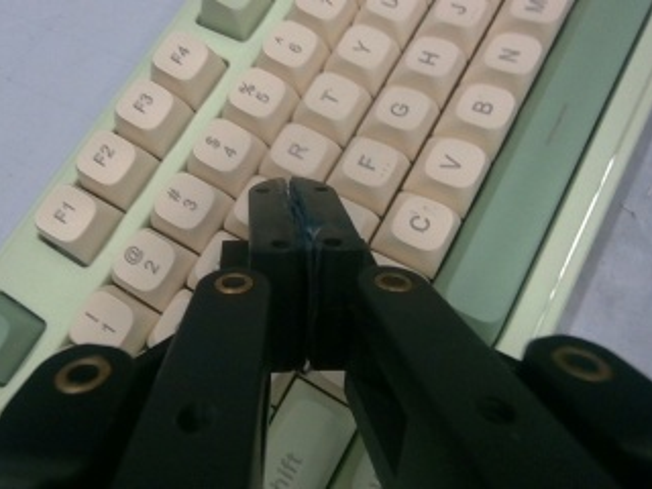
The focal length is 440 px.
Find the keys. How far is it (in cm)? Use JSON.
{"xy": [296, 153], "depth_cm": 12.1}
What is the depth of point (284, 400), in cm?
10.4
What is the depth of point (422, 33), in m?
0.129
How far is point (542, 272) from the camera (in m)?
0.109
